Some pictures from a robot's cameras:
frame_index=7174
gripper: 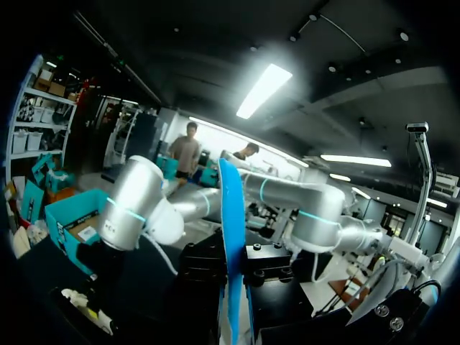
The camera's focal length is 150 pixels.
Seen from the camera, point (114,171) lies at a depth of 1.40 m.
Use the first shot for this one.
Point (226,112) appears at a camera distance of 4.80 m.
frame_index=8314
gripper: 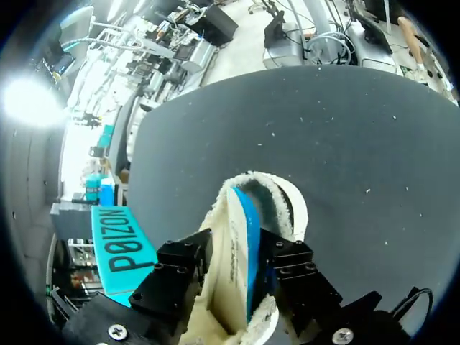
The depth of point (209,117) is 0.22 m.
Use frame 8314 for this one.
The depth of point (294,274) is 0.06 m.
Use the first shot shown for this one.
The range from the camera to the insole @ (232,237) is 0.09 m.
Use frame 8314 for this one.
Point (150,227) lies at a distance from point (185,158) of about 0.21 m.
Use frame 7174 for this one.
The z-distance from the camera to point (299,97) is 2.46 m.
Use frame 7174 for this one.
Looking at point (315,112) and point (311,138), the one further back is point (311,138).
